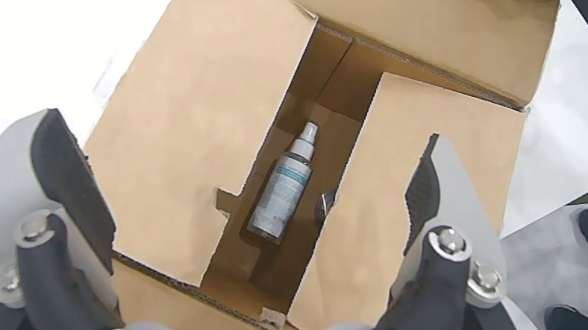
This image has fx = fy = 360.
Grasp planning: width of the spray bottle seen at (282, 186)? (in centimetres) About 3.8 centimetres across.
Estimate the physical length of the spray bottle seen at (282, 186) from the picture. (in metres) I'd put the spray bottle seen at (282, 186) at 0.135 metres.
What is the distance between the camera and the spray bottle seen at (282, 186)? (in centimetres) Roughly 37.2 centimetres from the viewpoint.
